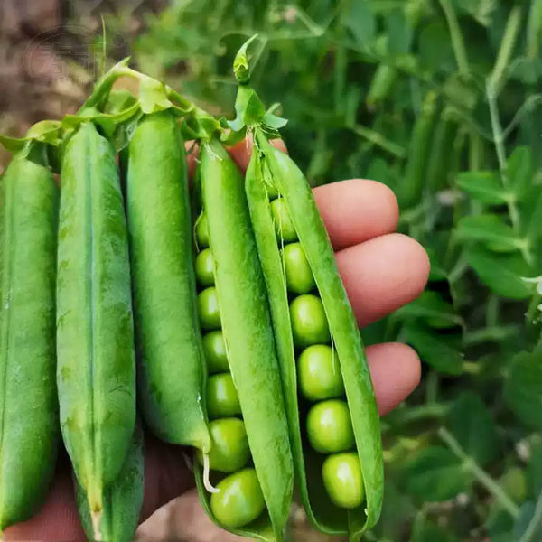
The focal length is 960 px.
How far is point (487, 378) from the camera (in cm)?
23.7
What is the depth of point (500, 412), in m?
0.24
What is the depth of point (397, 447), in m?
0.24
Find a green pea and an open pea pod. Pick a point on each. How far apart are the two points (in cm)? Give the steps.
Green pea: at (238, 499), depth: about 19.0 cm
Open pea pod: at (343, 339), depth: about 19.3 cm
Offset across the image: about 3.8 cm
Depth offset = 19.3 - 19.0 = 0.3 cm
Distance = sqrt(offset across the image^2 + depth offset^2) = sqrt(3.8^2 + 0.3^2) = 3.8 cm
